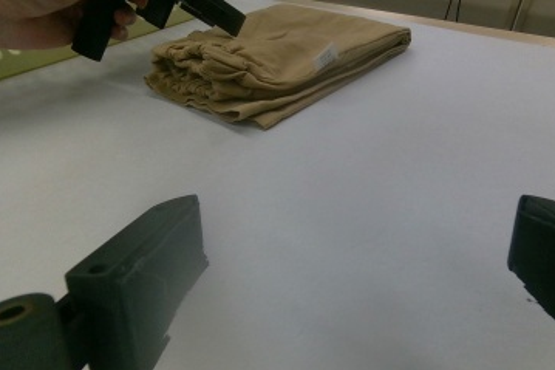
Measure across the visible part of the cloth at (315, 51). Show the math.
Physical size ~ 22.9 cm
Opposite edges: (171, 100), (397, 24)
Apparent size = sqrt((397 - 171)**2 + (100 - 24)**2) = 238 px
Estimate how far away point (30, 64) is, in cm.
33.4
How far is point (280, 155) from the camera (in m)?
0.226
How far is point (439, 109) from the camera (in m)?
0.263
